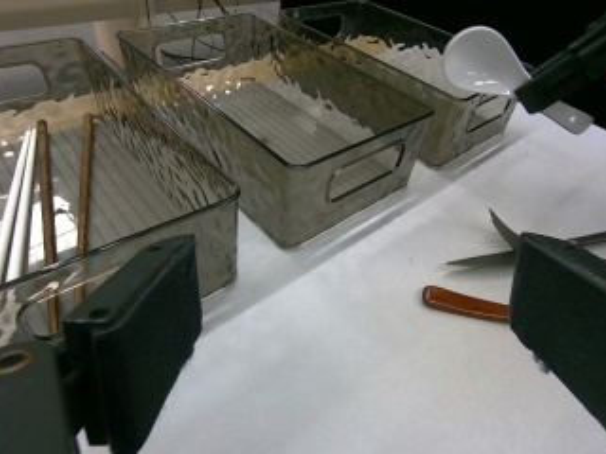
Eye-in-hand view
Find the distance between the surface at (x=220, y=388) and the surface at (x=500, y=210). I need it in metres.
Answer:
0.286 metres or so.
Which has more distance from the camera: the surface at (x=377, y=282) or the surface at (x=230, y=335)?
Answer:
The surface at (x=377, y=282) is more distant.
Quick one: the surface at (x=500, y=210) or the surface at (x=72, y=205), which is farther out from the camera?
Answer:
The surface at (x=500, y=210) is more distant.
